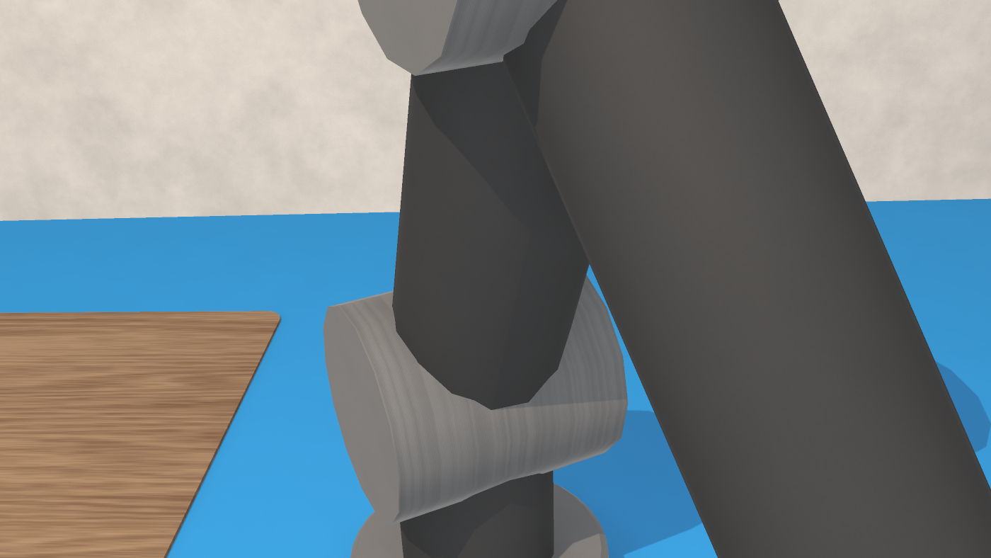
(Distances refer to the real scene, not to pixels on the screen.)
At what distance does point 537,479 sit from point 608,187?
0.249 meters

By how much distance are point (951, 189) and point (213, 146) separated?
2.776 feet

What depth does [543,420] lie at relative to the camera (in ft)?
1.507

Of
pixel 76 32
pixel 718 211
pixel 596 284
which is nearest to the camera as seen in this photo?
pixel 718 211

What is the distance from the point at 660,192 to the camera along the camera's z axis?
27.1 centimetres

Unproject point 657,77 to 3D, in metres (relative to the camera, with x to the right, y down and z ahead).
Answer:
(0.044, -0.054, 0.268)

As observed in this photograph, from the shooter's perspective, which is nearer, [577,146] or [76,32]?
[577,146]

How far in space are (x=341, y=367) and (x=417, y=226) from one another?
12.7cm

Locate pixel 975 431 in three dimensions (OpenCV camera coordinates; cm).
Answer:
(33.0, 10.5, 68.1)

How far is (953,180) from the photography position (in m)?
1.134

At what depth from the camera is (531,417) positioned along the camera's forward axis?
0.456 meters

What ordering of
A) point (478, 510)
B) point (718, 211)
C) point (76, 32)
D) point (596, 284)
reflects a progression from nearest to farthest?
point (718, 211) < point (478, 510) < point (596, 284) < point (76, 32)

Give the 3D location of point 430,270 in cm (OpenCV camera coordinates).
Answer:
(-2.6, -0.4, 39.5)

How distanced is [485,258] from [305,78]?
0.779m

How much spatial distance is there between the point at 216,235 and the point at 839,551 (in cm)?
84.6

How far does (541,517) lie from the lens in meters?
0.510

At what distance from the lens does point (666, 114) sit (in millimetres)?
268

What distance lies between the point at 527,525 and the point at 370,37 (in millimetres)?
706

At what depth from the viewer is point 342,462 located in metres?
0.675

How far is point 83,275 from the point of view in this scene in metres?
0.944

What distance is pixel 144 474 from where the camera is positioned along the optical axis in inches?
26.25

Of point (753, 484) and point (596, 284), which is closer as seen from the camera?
point (753, 484)

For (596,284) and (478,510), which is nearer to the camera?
(478,510)
